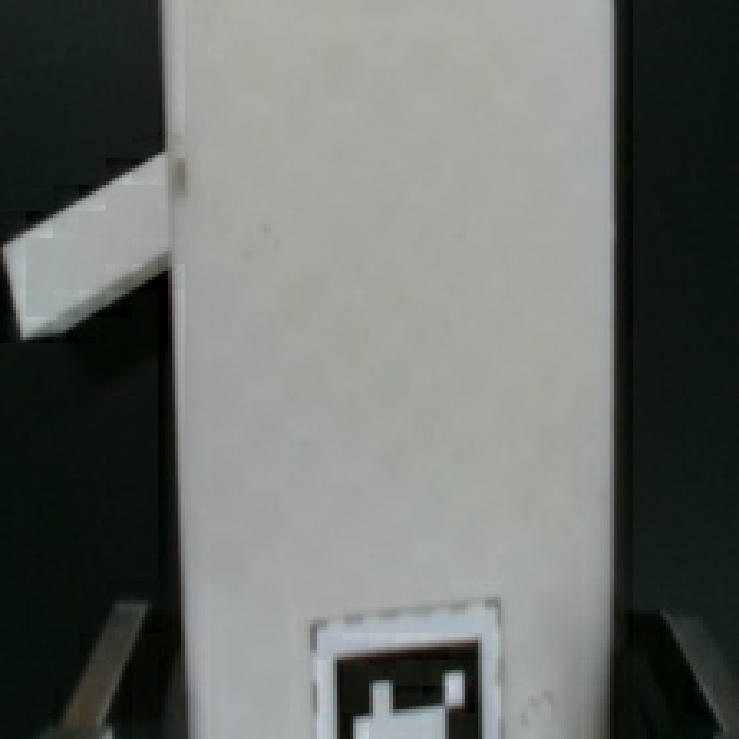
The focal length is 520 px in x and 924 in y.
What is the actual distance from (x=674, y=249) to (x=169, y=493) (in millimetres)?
238

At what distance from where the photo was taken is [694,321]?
0.244m

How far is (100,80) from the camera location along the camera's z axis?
0.221 metres

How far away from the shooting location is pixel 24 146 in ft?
0.723

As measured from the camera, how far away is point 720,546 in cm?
25.0

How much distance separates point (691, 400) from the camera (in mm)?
246

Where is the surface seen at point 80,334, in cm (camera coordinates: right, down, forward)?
(-12.7, -0.7, 22.6)

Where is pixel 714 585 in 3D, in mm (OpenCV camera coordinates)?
(163, 60, 250)

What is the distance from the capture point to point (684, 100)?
0.239 m

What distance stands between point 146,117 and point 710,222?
25.5 centimetres

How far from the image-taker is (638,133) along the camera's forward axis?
23.8 cm

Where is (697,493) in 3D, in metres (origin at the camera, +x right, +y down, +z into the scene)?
(0.153, 0.035, 0.248)

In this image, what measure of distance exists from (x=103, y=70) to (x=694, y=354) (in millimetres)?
273

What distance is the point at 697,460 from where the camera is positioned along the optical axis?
24.7 centimetres

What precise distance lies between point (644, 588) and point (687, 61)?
5.47 inches

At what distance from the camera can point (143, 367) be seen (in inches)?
8.99

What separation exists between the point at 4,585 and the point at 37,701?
33mm

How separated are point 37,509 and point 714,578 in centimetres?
31.2
